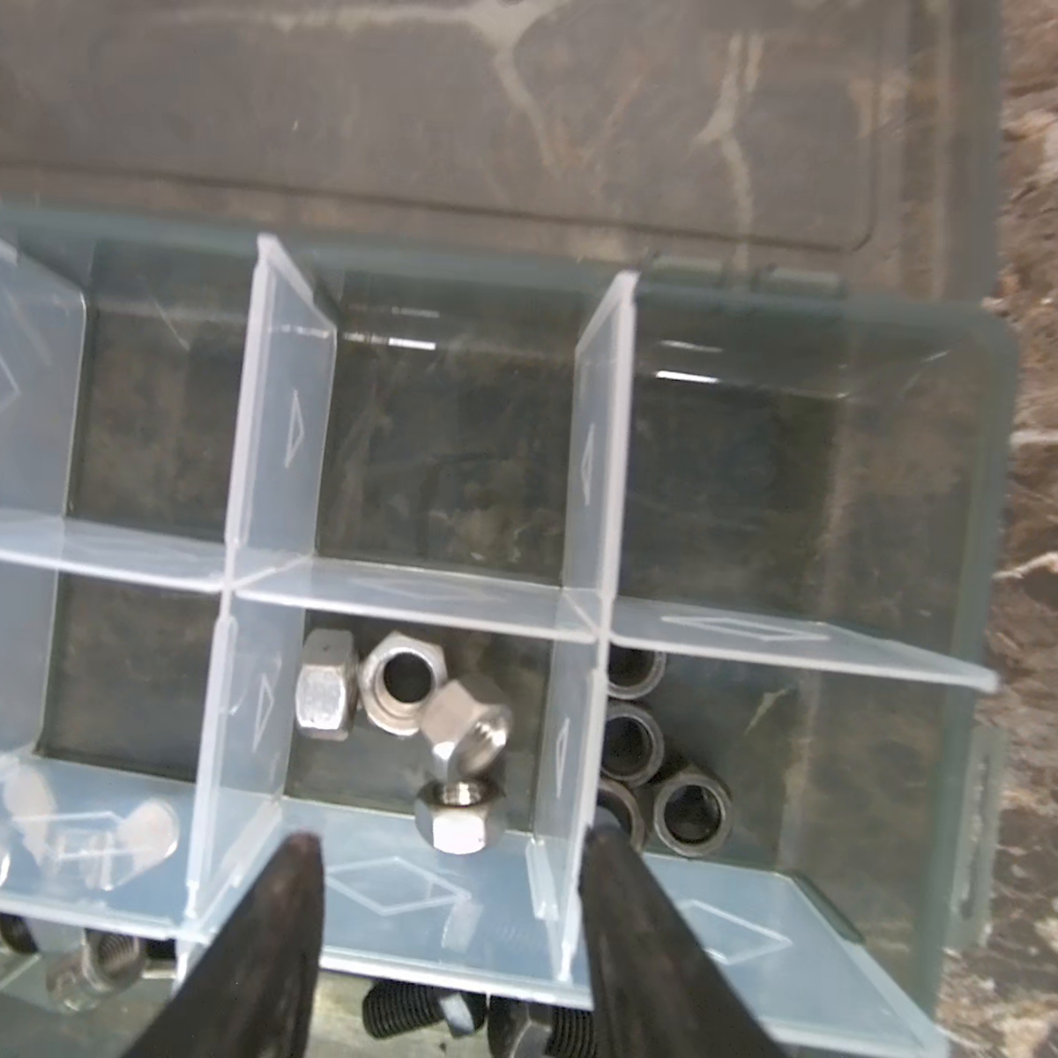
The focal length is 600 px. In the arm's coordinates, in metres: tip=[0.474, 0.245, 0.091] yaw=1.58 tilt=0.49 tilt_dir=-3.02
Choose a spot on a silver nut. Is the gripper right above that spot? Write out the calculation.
Silver nut: pixel (463, 721)
Spot straight below the gripper: (467, 751)
Gap right in the image ≈ -0.001 m
Gap up in the image ≈ 0.006 m
Image right, in the arm's axes = (cos(yaw), sin(yaw)) = (cos(1.58), sin(1.58)) = (-0.009, 1.000)
Image up, in the arm's axes = (-sin(yaw), cos(yaw)) = (-1.000, -0.009)
Move = gap right × image right + gap up × image up = -0.001 × (-0.009, 1.000) + 0.006 × (-1.000, -0.009) = (-0.006, -0.001) m
New position = tip + move = (0.474, 0.245) + (-0.006, -0.001) = (0.468, 0.244) m
Distance to move = √((-0.006)² + (-0.001)²) = 0.006 m
Lined up (within 0.02 m)? 0.006 < 0.02, so yes
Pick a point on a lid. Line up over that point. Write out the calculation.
Lid: pixel (750, 134)
Spot straight below the gripper: (467, 751)
Gap right in the image ≈ 0.077 m
Gap up in the image ≈ 0.153 m
Image right, in the arm's axes = (cos(yaw), sin(yaw)) = (cos(1.58), sin(1.58)) = (-0.009, 1.000)
Image up, in the arm's axes = (-sin(yaw), cos(yaw)) = (-1.000, -0.009)
Move = gap right × image right + gap up × image up = 0.077 × (-0.009, 1.000) + 0.153 × (-1.000, -0.009) = (-0.154, 0.076) m
New position = tip + move = (0.474, 0.245) + (-0.154, 0.076) = (0.320, 0.321) m
Distance to move = √((-0.154)² + 0.076²) = 0.172 m
Already lined up (within 0.02 m)? 0.172 ≥ 0.02, so no
